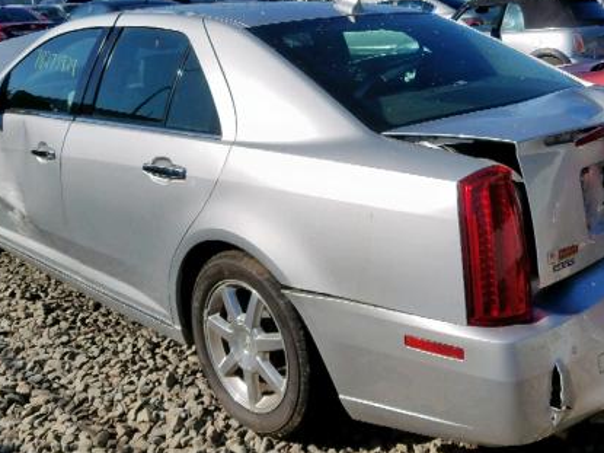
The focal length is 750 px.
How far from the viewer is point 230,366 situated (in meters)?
2.89

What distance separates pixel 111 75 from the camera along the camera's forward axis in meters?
3.42

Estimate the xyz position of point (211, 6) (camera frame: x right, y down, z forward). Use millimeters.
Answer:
(-399, -974, 3317)

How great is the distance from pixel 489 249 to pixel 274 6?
1.75 meters

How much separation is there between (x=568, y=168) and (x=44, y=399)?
2380 millimetres

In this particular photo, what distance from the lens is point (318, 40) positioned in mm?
2910

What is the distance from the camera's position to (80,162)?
337cm

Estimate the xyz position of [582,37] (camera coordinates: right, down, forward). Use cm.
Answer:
(371, -250, 962)

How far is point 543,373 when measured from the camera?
202 centimetres

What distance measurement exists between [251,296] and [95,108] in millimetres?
1316

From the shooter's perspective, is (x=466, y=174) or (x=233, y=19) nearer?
(x=466, y=174)

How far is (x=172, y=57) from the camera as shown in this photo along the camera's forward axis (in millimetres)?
3091

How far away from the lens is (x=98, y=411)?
320cm

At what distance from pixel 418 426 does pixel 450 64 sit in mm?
1485

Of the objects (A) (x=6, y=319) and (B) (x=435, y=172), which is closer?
(B) (x=435, y=172)

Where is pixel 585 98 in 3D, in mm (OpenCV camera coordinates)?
(1000, -451, 2575)

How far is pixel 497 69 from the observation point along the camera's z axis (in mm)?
3063

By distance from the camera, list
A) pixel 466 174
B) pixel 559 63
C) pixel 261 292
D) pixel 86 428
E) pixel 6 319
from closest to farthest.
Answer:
pixel 466 174 → pixel 261 292 → pixel 86 428 → pixel 6 319 → pixel 559 63

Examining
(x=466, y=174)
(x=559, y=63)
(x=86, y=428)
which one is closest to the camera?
(x=466, y=174)

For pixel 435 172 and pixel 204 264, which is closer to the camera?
pixel 435 172

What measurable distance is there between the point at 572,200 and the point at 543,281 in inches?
10.1

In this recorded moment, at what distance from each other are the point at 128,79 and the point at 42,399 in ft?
4.65

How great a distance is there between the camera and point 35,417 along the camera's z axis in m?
3.19
